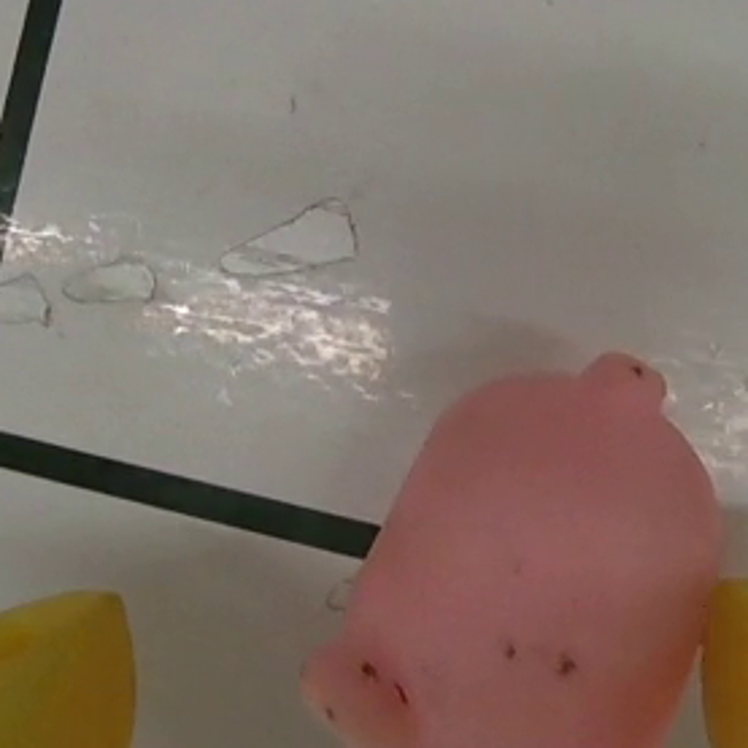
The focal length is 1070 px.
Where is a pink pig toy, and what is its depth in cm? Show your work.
Pixel: (503, 679)
Edges: (354, 588), (700, 630)
Apparent size = sqrt((700 - 354)^2 + (630 - 588)^2) = 349 px
Real size: about 3.0 cm
Distance from the camera = focal length * real size / apparent size = 1070 * 3.0 / 349 = 9.2 cm
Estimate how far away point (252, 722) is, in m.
0.11
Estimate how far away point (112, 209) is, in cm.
12.0
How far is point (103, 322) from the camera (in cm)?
11.9
